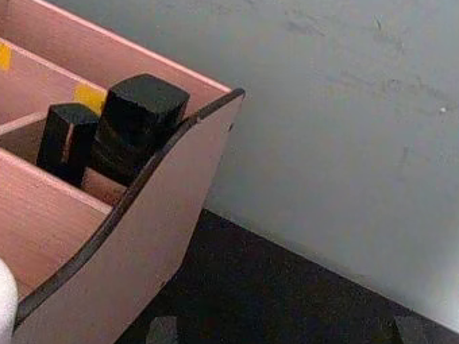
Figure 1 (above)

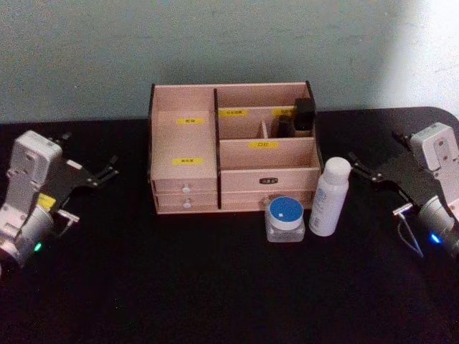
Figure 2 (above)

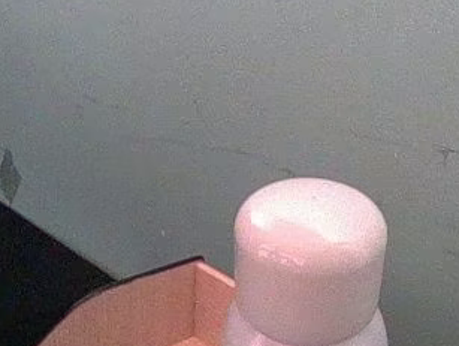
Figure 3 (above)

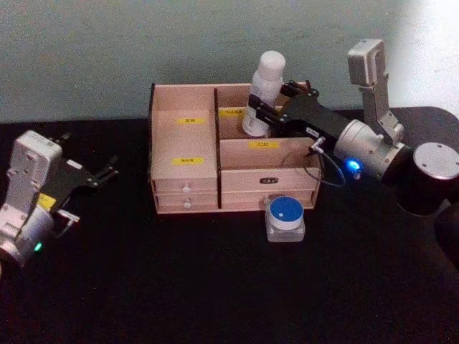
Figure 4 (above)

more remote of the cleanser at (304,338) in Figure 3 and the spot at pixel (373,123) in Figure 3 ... the spot at pixel (373,123) in Figure 3
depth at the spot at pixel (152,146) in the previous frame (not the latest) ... 55cm
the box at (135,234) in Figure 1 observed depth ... 24cm
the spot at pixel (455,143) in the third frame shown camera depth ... 33cm
